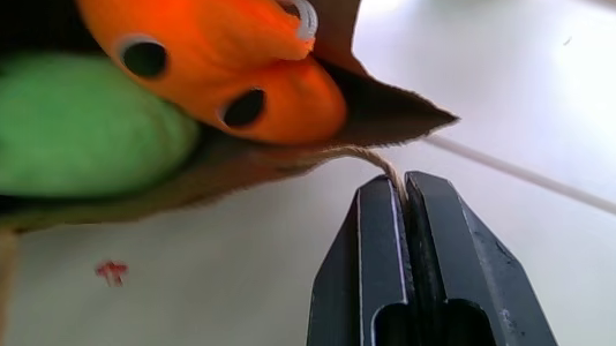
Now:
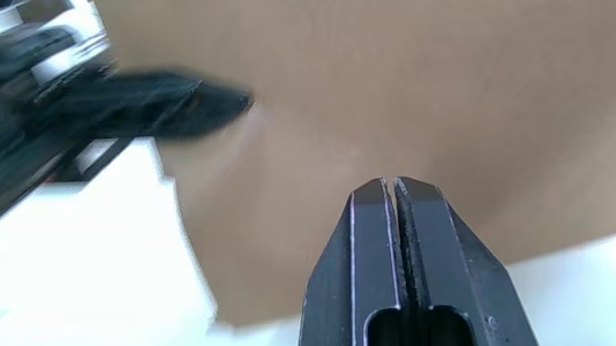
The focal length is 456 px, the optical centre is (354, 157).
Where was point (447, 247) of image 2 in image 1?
on the gripper
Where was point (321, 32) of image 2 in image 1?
out of view
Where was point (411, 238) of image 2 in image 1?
on the gripper
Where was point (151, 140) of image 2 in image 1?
out of view
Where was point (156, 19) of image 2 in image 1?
out of view
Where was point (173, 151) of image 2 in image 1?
out of view
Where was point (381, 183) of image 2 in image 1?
on the gripper
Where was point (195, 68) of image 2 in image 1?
out of view
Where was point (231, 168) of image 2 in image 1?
out of view
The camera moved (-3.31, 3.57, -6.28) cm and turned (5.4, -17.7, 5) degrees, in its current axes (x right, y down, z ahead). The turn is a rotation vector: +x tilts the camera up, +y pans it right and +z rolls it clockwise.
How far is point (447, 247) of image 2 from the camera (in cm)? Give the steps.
In image 1: it moves with the camera, so can't triangulate
Depth ~ 6.8 cm
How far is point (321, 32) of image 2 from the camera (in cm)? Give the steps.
In image 1: out of view, so can't triangulate
Depth ~ 12.4 cm
